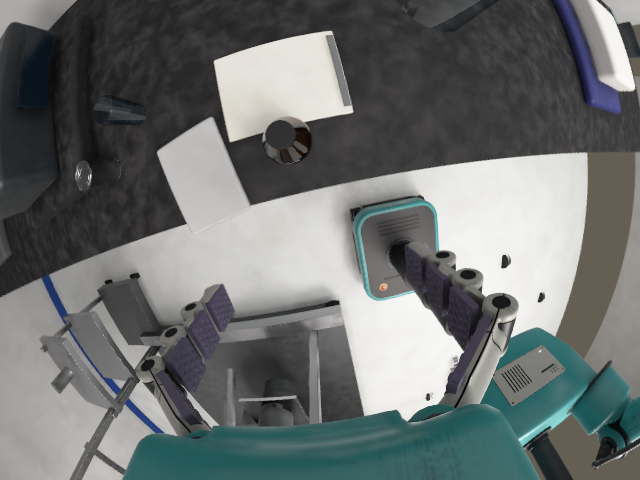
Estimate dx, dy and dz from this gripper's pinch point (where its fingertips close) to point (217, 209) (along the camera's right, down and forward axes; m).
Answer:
(-0.215, -0.090, 0.332)

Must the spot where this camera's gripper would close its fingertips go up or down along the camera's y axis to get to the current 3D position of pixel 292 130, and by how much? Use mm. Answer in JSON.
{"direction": "up", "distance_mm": 161}

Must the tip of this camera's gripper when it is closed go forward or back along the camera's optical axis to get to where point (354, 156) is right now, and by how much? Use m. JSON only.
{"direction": "forward", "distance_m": 0.322}

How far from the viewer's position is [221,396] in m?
1.82

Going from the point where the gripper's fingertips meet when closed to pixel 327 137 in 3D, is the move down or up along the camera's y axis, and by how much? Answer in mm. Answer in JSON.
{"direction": "up", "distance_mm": 232}

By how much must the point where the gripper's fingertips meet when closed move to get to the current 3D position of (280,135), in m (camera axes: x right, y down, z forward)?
(-0.046, -0.156, 0.131)

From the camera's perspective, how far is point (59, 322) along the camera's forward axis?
1535 mm

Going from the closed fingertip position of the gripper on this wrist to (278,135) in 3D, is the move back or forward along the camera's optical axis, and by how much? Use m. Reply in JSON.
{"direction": "forward", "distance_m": 0.131}

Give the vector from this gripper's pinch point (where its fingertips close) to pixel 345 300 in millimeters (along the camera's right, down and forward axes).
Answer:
(180, 394, 1484)

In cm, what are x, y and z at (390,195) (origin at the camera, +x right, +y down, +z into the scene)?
(42.9, -27.0, 140.7)

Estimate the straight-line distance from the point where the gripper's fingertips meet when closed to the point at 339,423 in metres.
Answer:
0.11

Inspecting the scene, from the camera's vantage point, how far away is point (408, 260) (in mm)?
140

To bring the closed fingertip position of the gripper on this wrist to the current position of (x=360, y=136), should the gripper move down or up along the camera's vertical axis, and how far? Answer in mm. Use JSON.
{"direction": "up", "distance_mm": 236}

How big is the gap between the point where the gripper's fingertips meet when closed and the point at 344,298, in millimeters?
1536

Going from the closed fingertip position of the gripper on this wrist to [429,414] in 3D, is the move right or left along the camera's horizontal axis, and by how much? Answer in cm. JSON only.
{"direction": "right", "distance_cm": 2.9}

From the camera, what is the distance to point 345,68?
40.7cm

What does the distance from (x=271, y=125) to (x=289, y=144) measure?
0.03 m

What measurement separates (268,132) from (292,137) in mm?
31

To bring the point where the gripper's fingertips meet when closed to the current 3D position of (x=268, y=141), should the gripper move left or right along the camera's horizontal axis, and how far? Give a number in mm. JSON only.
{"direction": "left", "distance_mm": 61}

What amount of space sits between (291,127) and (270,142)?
0.03 meters
